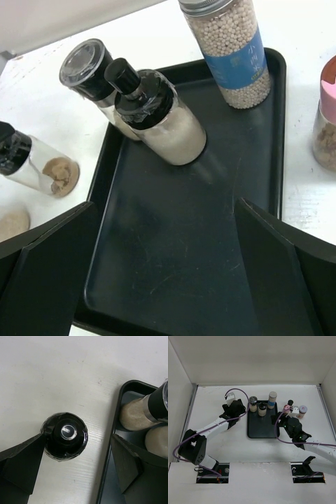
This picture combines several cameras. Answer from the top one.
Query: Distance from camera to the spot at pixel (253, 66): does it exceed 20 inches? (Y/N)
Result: N
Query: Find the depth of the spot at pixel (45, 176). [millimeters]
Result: Approximately 381 millimeters
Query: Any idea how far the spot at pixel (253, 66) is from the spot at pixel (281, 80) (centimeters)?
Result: Approximately 4.5 centimeters
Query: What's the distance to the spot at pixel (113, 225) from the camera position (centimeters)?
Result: Approximately 35.6 centimeters
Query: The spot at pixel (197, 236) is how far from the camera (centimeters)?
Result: Approximately 29.6 centimeters
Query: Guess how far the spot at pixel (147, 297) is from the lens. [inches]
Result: Approximately 11.6 inches
